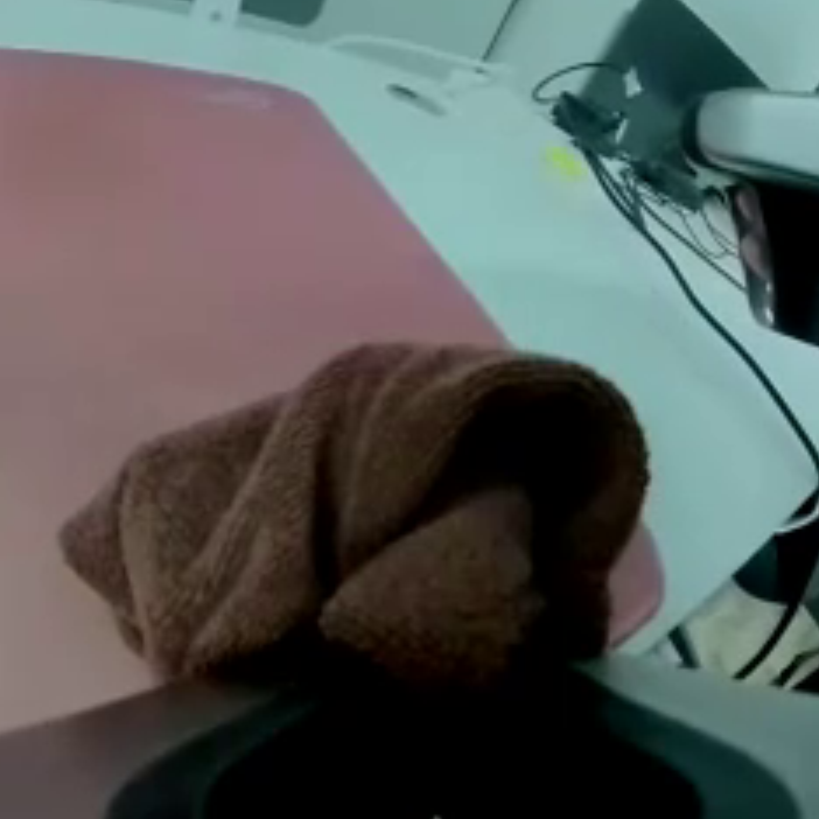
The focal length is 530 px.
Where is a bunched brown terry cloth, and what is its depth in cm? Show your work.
Pixel: (369, 512)
Edges: (347, 667), (360, 348)
Size in pixels = sqrt((360 - 347)**2 + (667 - 348)**2) = 319 px
Real size ~ 5.6 cm
Distance = focal length * real size / size in pixels = 530 * 5.6 / 319 = 9.3 cm
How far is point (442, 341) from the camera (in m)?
0.212
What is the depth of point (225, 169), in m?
0.234
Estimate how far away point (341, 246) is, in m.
0.229
